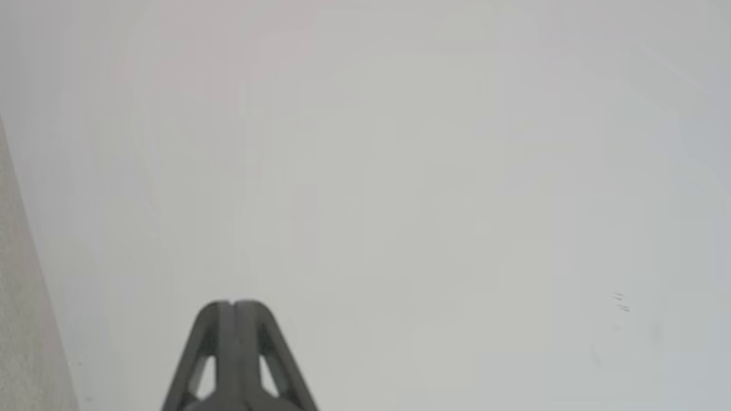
lens-to-pixel column 432, row 16 distance ... 50.5 cm.
pixel column 679, row 31 distance from viewpoint ... 55.7 cm.
closest between pixel column 33, row 377 and pixel column 352, row 28 ... Pixel column 33, row 377.
pixel column 548, row 162 range from camera ... 59.1 cm.
range to pixel column 352, row 53 ... 50.6 cm.
pixel column 220, row 93 depth value ... 50.0 cm.
